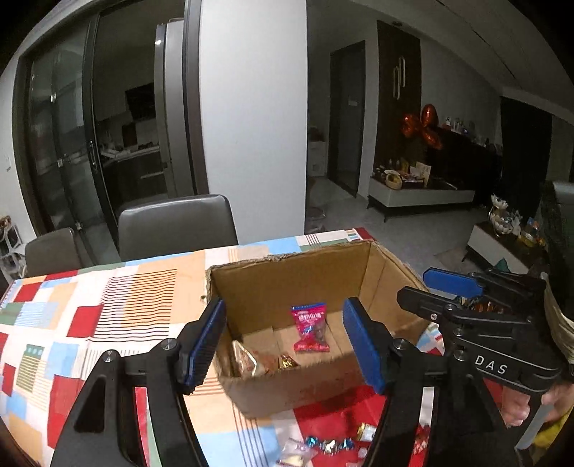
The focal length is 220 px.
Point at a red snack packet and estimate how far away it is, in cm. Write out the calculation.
Location: (310, 328)
Edge pixels: (296, 329), (325, 327)
Apparent size = sqrt((325 - 296)^2 + (329 - 327)^2) = 29 px
True size: about 4.4 cm
Distance = focal length * true size / apparent size = 220 * 4.4 / 29 = 33.4 cm
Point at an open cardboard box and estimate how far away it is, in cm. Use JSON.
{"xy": [251, 291], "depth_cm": 28.7}
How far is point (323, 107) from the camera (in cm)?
300.1
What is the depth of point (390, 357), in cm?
6.7
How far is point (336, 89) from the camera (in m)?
2.617
